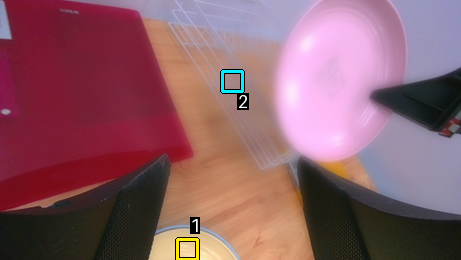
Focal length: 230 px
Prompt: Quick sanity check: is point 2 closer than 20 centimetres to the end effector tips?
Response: No.

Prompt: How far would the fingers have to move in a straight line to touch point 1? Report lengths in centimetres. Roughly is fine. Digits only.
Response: 21

